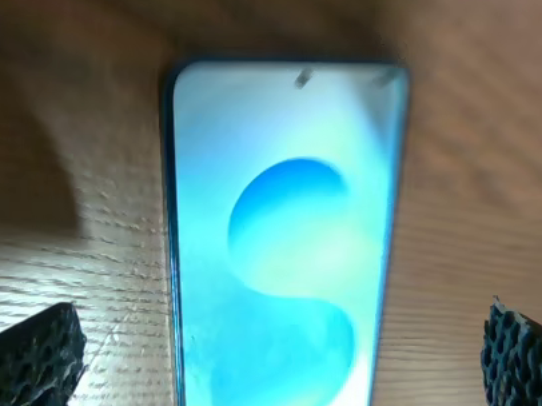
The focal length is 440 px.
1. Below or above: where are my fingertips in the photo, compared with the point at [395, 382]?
The fingertips appear above the point at [395, 382] in the photo.
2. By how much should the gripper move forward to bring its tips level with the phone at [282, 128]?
0.042 metres along the approach axis.
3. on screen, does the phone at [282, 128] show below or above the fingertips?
The phone at [282, 128] appears above the fingertips in the photo.
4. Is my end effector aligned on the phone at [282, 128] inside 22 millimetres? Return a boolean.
false
